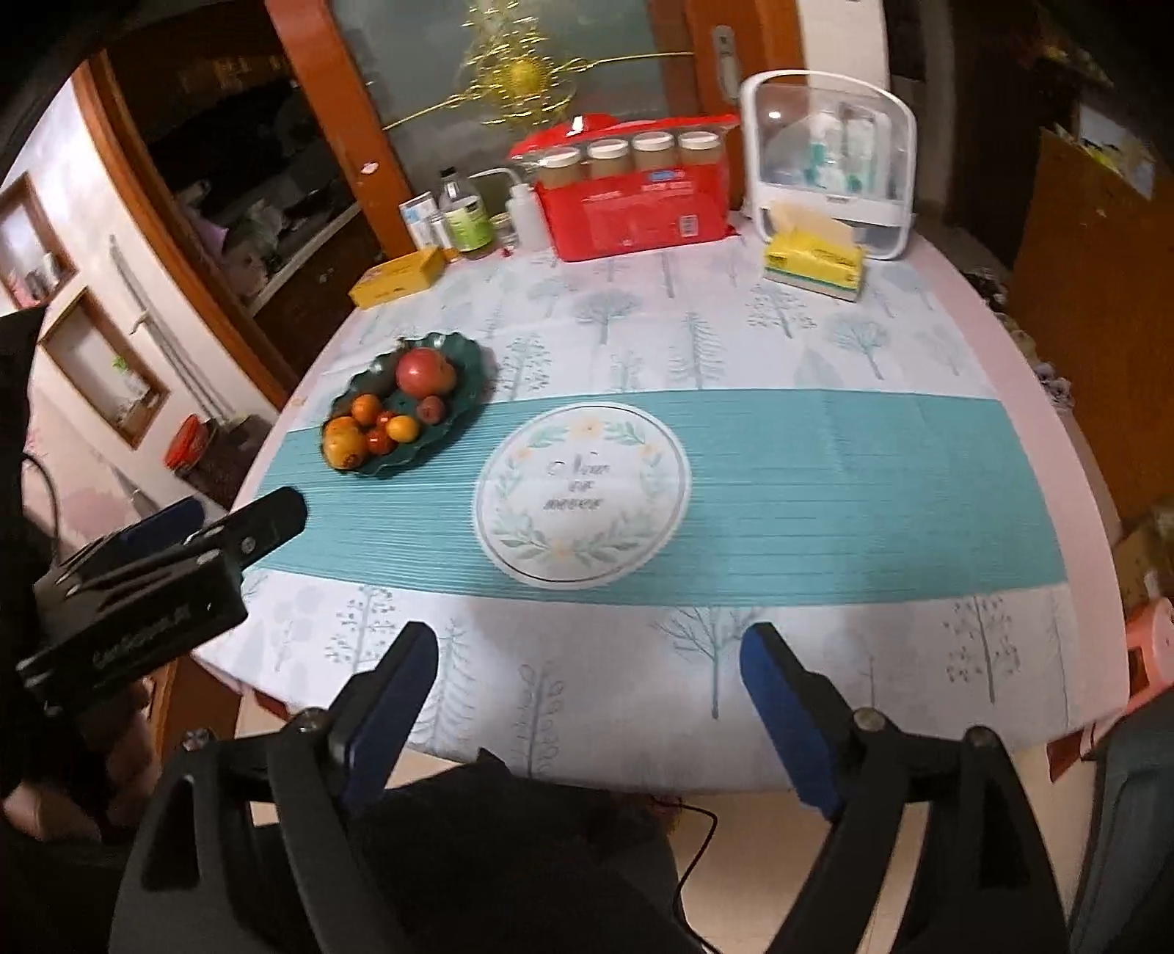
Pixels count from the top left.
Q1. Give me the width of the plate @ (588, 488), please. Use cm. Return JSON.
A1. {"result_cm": 20.3}

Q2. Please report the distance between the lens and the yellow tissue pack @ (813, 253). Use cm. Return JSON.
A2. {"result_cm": 46.0}

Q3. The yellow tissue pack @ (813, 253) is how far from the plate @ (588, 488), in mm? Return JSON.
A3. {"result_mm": 427}

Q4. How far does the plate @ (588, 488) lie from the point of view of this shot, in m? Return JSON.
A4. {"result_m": 0.404}

